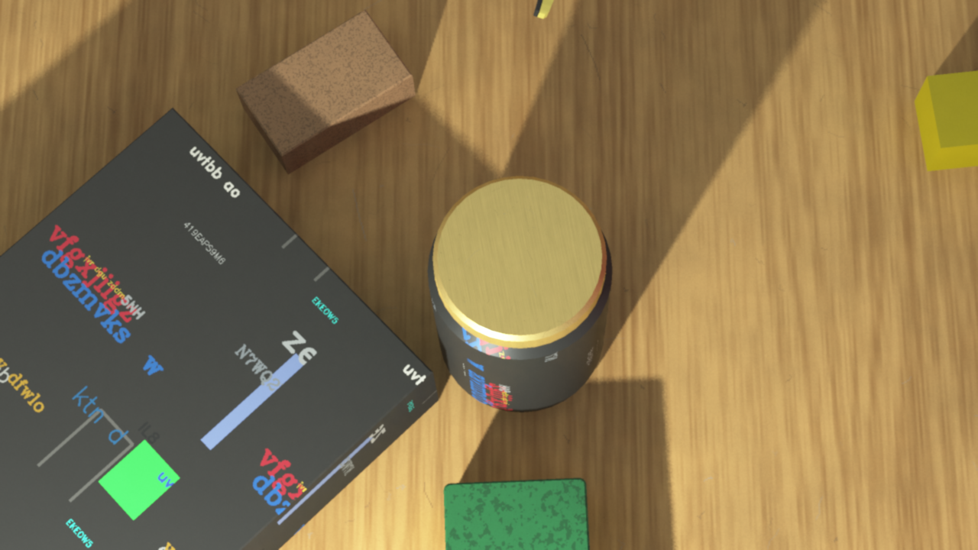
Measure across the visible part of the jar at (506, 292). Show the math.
True size ≈ 7.7 cm
Endpoints: (429, 287), (608, 300)
Size in the image = √((608 - 429)² + (300 - 287)²) = 179 px
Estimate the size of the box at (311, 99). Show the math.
True size ≈ 7.8 cm
Endpoints: (260, 132), (393, 49)
Size in the image = √((393 - 260)² + (132 - 49)²) = 157 px
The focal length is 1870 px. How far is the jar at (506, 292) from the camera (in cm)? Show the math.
Distance from the camera = focal length · true size / size in the image = 1870 · 7.7 / 179 = 80.4 cm
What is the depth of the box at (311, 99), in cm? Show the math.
Distance from the camera = focal length · true size / size in the image = 1870 · 7.8 / 157 = 92.9 cm
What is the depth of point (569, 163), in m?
0.938
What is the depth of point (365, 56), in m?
0.928
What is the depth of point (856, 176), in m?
0.933
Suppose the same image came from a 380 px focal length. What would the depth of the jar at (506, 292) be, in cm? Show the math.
Distance from the camera = focal length · true size / size in the image = 380 · 7.7 / 179 = 16.3 cm
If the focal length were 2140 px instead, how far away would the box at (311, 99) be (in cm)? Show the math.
Distance from the camera = focal length · true size / size in the image = 2140 · 7.8 / 157 = 106.3 cm
